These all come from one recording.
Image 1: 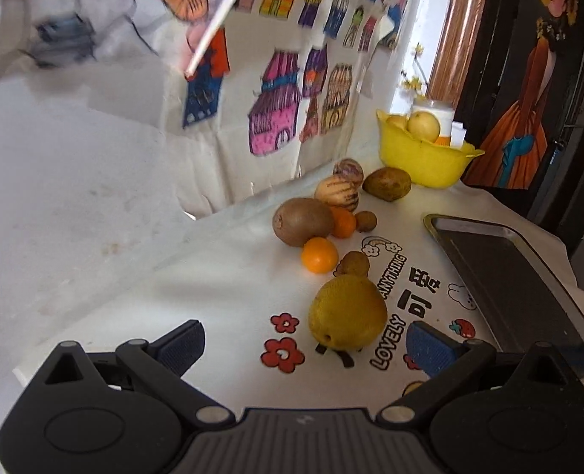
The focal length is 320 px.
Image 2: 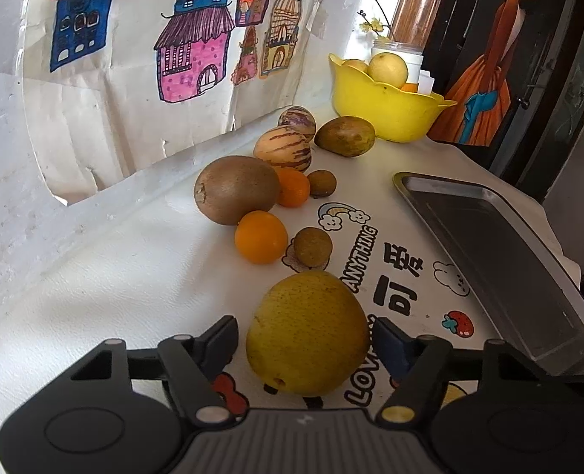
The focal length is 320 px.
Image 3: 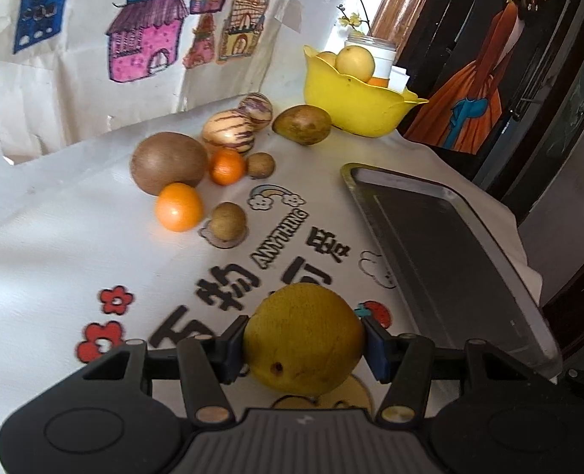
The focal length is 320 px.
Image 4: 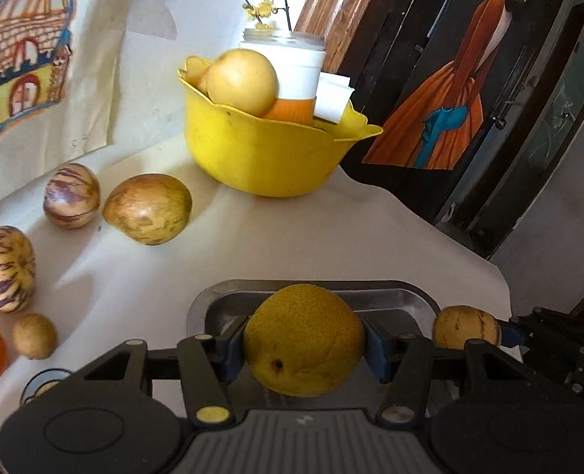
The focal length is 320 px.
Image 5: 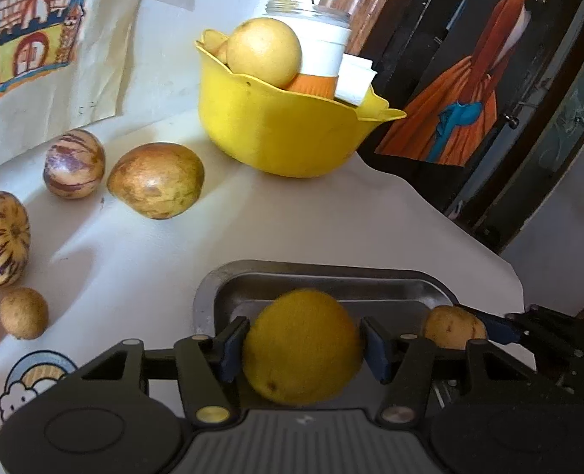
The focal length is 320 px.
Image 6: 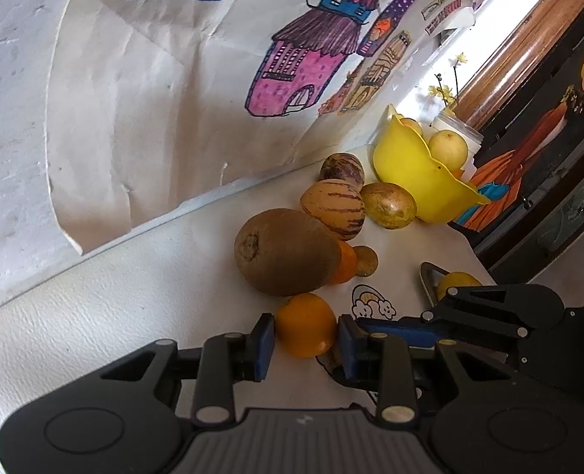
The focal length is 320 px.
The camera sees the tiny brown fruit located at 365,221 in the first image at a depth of 37.2 cm.
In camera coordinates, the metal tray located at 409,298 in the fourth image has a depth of 25.8 cm.
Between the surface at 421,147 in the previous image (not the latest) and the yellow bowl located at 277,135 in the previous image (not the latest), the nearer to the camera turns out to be the yellow bowl located at 277,135 in the previous image (not the latest).
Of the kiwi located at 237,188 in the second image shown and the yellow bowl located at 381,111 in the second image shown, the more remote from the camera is the yellow bowl.
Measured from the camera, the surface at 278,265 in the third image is 22.8 cm away.
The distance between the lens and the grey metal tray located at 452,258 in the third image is 31.3 cm.
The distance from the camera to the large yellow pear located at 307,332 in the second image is 11.5 cm.
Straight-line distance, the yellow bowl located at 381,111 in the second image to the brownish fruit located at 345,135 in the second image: 10.8 cm.
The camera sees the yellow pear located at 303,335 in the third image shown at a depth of 11.1 cm.
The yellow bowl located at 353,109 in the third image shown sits 43.5 cm from the camera.
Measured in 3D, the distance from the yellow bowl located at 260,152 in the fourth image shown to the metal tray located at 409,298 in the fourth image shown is 17.9 cm.
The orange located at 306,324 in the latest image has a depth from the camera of 14.6 cm.
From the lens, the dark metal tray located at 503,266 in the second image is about 28.3 cm away.
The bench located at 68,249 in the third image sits 17.1 cm from the camera.
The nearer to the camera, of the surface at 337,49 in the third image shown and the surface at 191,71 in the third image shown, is the surface at 191,71 in the third image shown.
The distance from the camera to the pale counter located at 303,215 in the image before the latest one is 27.5 cm.
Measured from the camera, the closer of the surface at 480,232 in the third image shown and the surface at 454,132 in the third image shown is the surface at 480,232 in the third image shown.
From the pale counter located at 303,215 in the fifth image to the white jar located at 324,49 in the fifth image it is 14.8 cm.
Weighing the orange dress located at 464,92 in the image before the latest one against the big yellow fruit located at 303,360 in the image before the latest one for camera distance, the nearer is the big yellow fruit.
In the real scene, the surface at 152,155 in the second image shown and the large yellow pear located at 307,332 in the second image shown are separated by 16.0 cm, point to point.
